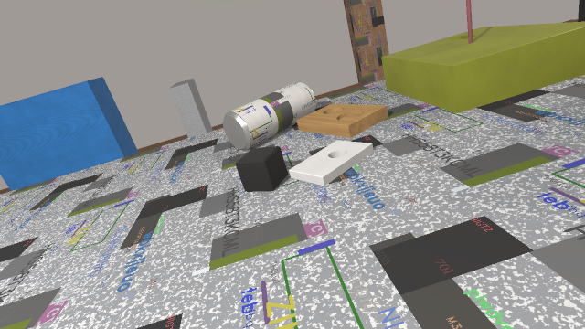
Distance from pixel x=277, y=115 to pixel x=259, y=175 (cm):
15.5
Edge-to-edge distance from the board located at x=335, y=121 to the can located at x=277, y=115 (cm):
1.1
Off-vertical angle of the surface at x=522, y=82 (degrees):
0
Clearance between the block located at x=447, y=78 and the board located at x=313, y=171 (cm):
11.1
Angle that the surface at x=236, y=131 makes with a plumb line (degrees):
0
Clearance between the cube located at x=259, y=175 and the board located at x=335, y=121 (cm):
9.3
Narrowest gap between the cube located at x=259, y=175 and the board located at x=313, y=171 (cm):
0.5
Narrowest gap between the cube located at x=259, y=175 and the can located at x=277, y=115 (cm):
8.2
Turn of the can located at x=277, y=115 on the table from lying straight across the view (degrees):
45
